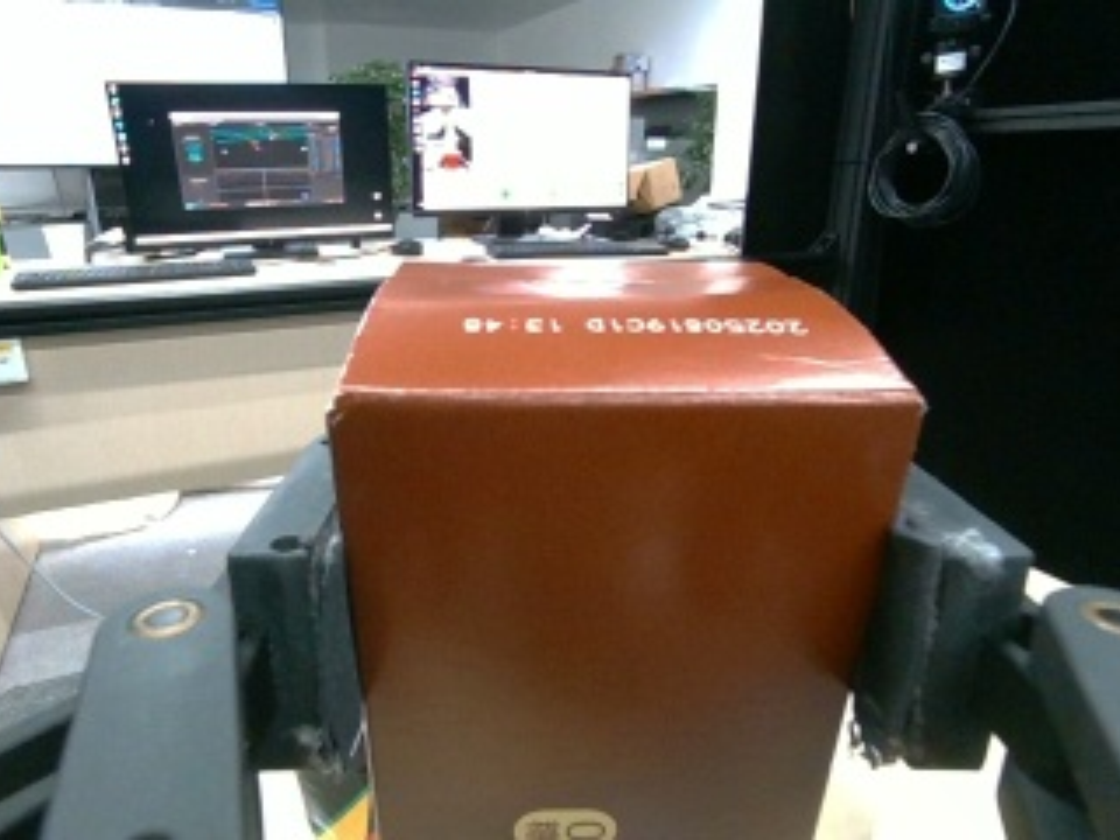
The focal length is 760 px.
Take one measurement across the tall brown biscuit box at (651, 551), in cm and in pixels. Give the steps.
Physical size ≈ 5.1 cm
Endpoints: (348, 551), (880, 551)
Size in pixels = 880 - 348 = 532 px
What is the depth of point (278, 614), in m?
0.068
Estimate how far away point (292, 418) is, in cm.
154.4
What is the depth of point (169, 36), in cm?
374.5
